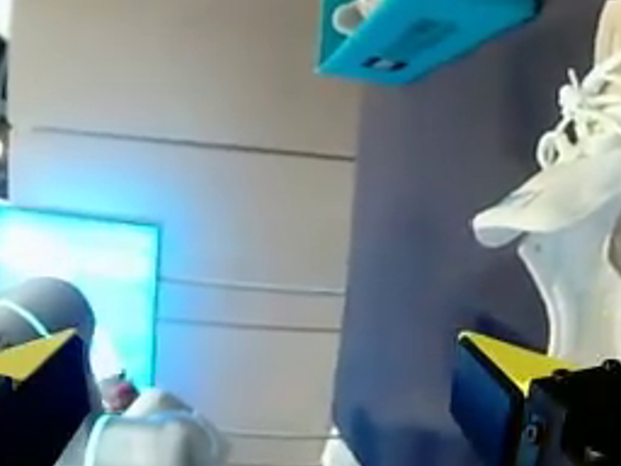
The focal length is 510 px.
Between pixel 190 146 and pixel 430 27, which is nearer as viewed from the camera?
pixel 430 27

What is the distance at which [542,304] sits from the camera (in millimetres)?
428

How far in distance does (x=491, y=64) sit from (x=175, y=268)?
1.665 m

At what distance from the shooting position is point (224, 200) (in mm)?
2000

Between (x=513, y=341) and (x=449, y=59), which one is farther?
(x=449, y=59)

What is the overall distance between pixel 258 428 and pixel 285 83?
143.6 cm

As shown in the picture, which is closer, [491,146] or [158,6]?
[491,146]

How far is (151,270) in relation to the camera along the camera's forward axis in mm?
1729

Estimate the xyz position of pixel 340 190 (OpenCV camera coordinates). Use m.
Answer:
(0.126, -0.174, 2.108)

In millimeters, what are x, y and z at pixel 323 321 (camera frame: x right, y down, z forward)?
(58, 373, 2126)

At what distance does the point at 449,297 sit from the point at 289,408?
1.689 m

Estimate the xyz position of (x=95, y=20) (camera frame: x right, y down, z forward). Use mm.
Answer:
(-774, -751, 1611)

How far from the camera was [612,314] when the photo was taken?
0.283m

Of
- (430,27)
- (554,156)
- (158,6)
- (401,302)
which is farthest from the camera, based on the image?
(158,6)

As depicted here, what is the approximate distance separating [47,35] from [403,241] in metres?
1.576

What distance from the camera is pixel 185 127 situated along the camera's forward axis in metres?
1.909

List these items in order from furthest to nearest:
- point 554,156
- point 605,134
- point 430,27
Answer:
point 430,27, point 554,156, point 605,134

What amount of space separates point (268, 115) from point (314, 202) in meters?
0.403

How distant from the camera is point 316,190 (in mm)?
2082

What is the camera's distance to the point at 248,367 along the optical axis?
2065 millimetres

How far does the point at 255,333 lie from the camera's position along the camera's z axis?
206.0cm

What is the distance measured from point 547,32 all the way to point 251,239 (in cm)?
169.4

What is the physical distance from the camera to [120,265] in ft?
5.562
